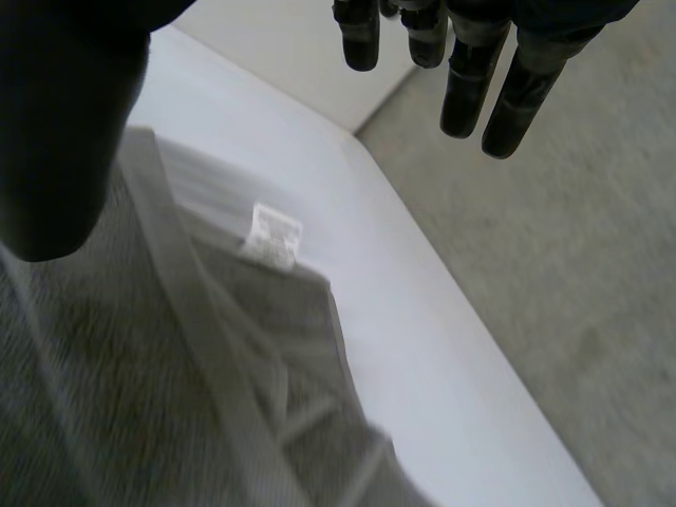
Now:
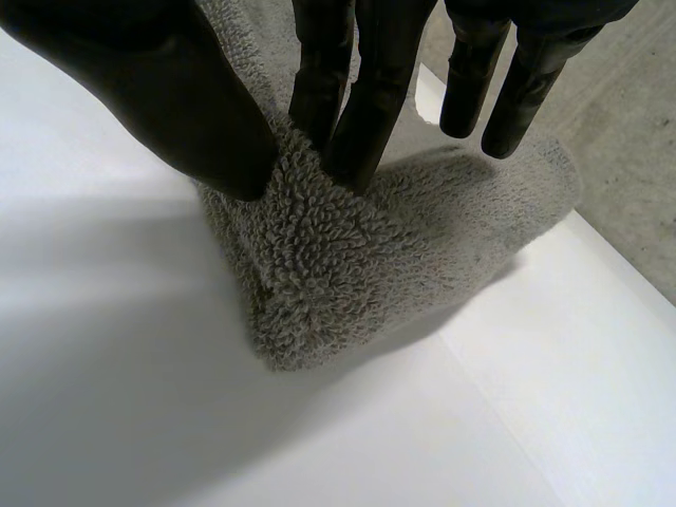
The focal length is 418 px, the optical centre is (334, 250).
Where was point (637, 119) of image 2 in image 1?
[634, 363]
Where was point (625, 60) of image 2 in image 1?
[626, 298]
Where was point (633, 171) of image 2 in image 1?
[626, 418]
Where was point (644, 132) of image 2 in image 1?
[641, 380]
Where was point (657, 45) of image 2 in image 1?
[658, 293]
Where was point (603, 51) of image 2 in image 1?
[604, 280]
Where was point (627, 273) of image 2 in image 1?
out of view
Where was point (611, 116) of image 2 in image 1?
[607, 351]
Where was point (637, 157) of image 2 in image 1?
[632, 405]
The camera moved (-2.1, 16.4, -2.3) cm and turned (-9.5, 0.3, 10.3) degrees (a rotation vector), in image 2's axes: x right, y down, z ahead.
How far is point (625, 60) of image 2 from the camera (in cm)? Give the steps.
Match in image 1: (626, 298)
Lens distortion: small
Without the rotation = (626, 298) rotated by (9.5, -0.3, -10.3) degrees = (622, 176)
Disparity in y = 176 - 60 = 116 px
Pixels from centre = 176 - 250 = -74 px
Depth = (focal length * move down - pixels from centre * move ahead) / disparity = (418 * 16.4 - (-74) * (-2.3)) / 116 = (6855.2 - 170.2) / 116 = 6685 / 116 = 57.6 cm
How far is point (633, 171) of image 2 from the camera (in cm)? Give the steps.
Match in image 1: (626, 418)
Lens distortion: small
Without the rotation = (626, 418) rotated by (9.5, -0.3, -10.3) degrees = (629, 291)
Disparity in y = 291 - 171 = 120 px
Pixels from centre = 291 - 250 = 41 px
Depth = (focal length * move down - pixels from centre * move ahead) / disparity = (418 * 16.4 - 41 * (-2.3)) / 120 = (6855.2 - (-94.3)) / 120 = 6949.5 / 120 = 57.9 cm
